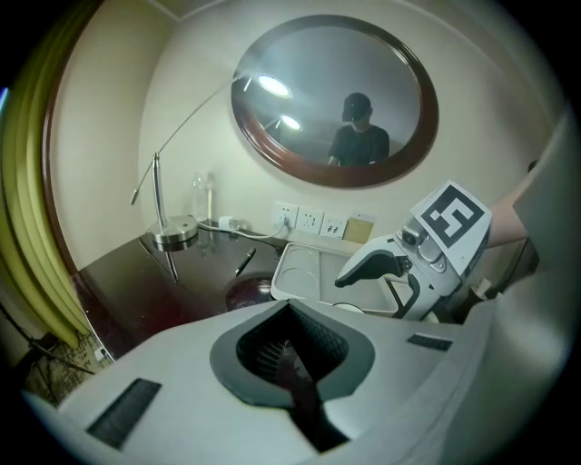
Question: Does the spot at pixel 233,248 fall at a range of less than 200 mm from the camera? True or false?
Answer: false

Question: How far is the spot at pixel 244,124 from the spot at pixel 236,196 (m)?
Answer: approx 0.283 m

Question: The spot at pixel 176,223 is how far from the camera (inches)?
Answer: Maybe 17.0 in.

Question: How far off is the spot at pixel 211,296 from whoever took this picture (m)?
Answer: I'd say 0.252 m.

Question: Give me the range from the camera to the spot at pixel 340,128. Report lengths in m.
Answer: The spot at pixel 340,128 sits about 0.382 m away.

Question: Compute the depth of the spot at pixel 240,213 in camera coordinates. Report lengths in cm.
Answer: The camera is 56.6 cm from the spot at pixel 240,213.

